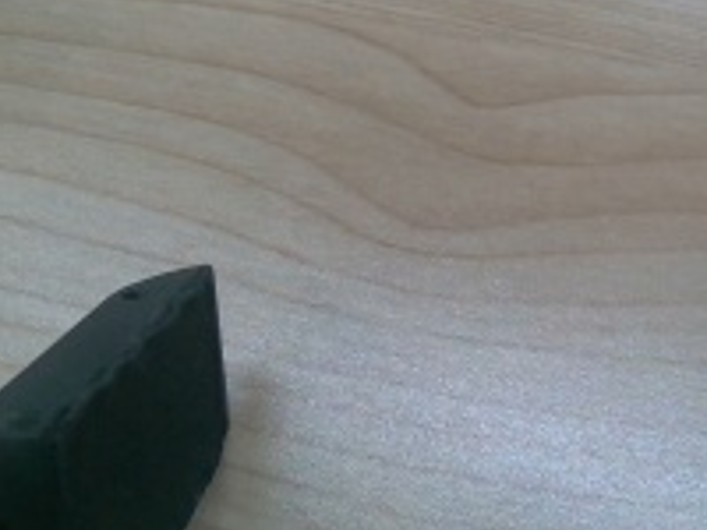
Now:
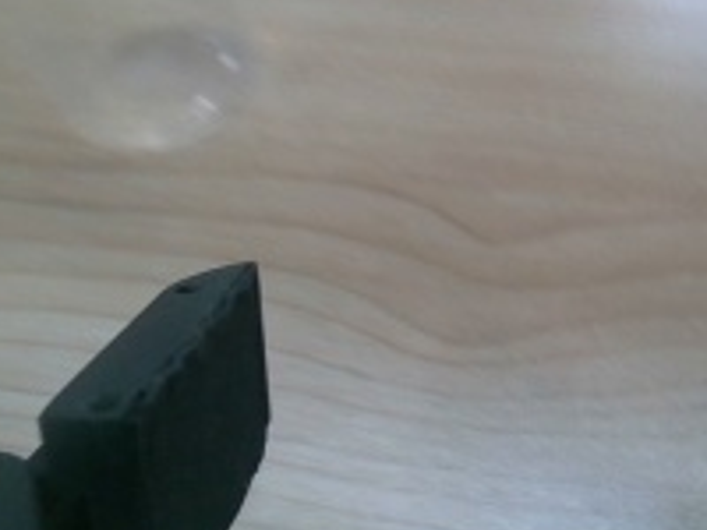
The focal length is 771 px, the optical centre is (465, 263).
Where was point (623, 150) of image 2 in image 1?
[653, 3]
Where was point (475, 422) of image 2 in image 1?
[439, 327]
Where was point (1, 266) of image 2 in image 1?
out of view
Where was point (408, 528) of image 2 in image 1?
[342, 456]
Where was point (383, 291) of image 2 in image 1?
[335, 156]
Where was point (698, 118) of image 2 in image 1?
out of view
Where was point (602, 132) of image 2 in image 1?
out of view
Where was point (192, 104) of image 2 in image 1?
out of view
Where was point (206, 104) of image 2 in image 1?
out of view
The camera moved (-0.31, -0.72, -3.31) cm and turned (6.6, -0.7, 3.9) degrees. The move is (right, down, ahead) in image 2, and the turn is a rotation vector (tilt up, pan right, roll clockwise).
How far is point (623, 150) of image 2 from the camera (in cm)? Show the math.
In image 1: (653, 3)
Lens distortion: small
Corrected for the turn = (653, 3) rotated by (-6.6, 0.7, -3.9) degrees = (642, 86)
Parallax in y = 86 − 150 = -64 px
Pixels from centre = 86 − 263 = -177 px
Depth = (focal length × move down − pixels from centre × move ahead) / parallax = (771 × (-0.72) − (-177) × (-3.31)) / (-64) = (-555.12 − 585.87) / (-64) = -1140.99 / (-64) = 17.8 cm
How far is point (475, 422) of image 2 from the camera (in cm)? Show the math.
In image 1: (439, 327)
Lens distortion: small
Corrected for the turn = (439, 327) rotated by (-6.6, 0.7, -3.9) degrees = (456, 419)
Parallax in x = 456 − 475 = -19 px
Pixels from centre = 456 − 465 = -9 px
Depth = (focal length × move right − pixels from centre × move ahead) / parallax = (771 × (-0.31) − (-9) × (-3.31)) / (-19) = (-239.01 − 29.79) / (-19) = -268.8 / (-19) = 14.1 cm
